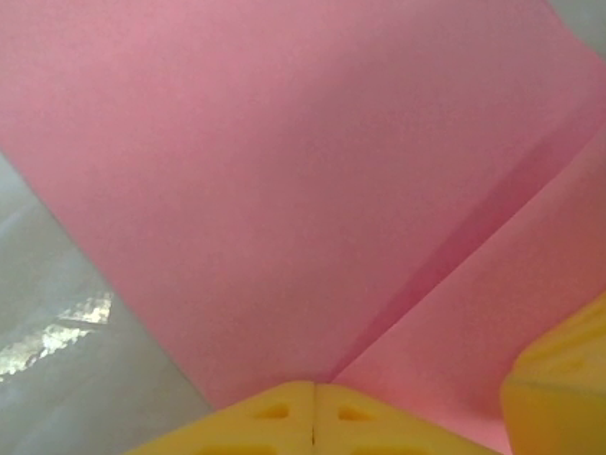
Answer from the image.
Prompt: Is the spot at [586, 136] nearer the camera than the spot at [291, 416] is? (Y/N)
Response: N

Prompt: What is the distance between the camera and the spot at [369, 180]?
Response: 9.9 centimetres

Prompt: How far from the camera would you say the paper seen at [277, 101] is?
Response: 9.6 centimetres

Prompt: Tell me how far it is between the spot at [177, 307] and the spot at [72, 317].
Response: 1.6 centimetres

Prompt: Compute the depth of the spot at [478, 278] in camera coordinates.
Response: 10.3 centimetres

Prompt: Is the spot at [177, 307] in excess of 20 centimetres from the lens? (Y/N)
Response: N

Prompt: What's the range from the camera to the spot at [72, 317]?
Response: 9.0 centimetres

Prompt: Where along the depth axis is the spot at [537, 3], counting from the camera?
Response: 10.7 centimetres

